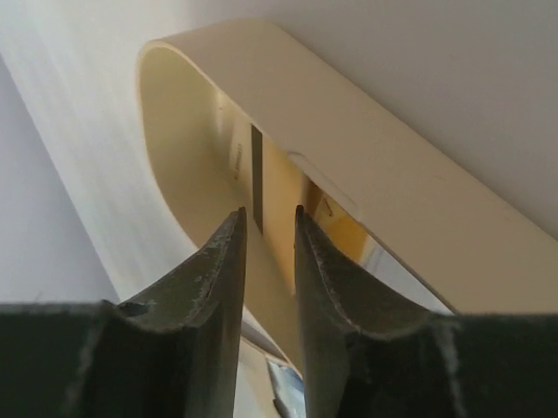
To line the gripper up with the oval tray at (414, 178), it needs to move 3.8 cm right.
